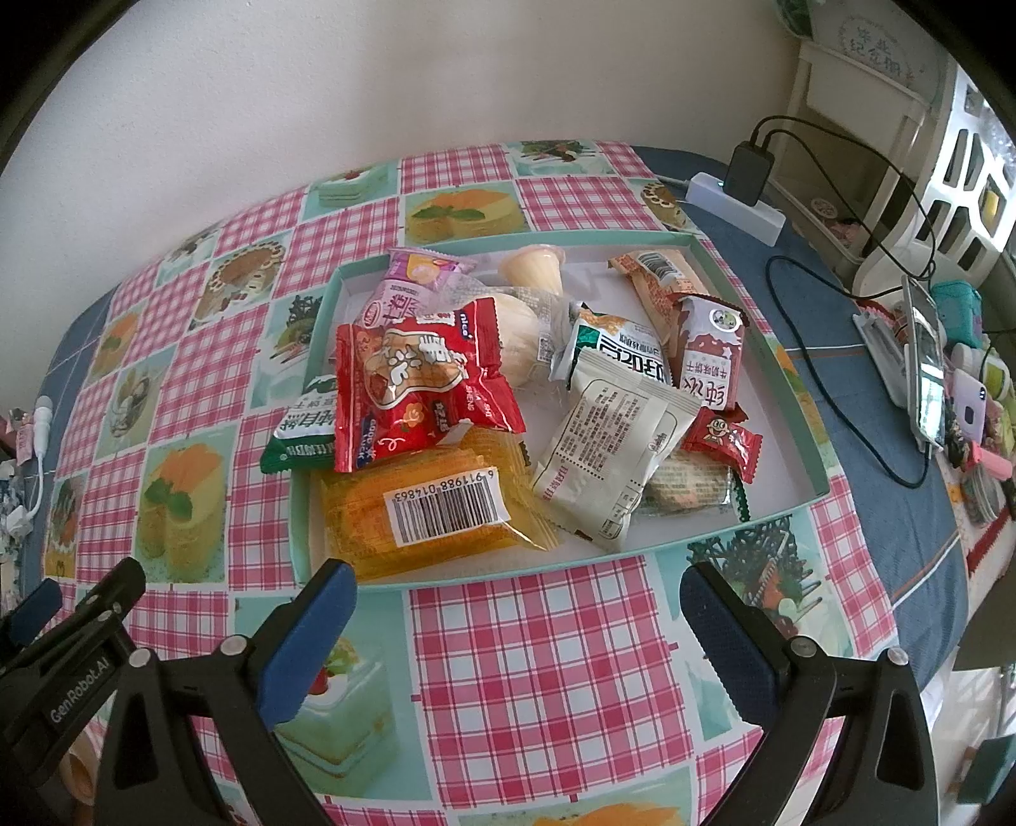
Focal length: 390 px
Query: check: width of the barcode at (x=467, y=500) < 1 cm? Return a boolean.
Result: False
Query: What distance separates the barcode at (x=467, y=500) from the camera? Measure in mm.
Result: 161 mm
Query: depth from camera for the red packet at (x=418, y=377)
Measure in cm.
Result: 15.8 cm
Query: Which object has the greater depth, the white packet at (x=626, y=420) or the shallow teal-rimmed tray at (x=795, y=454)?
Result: The shallow teal-rimmed tray
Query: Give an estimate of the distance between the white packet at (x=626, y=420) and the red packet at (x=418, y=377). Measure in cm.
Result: 9.3 cm
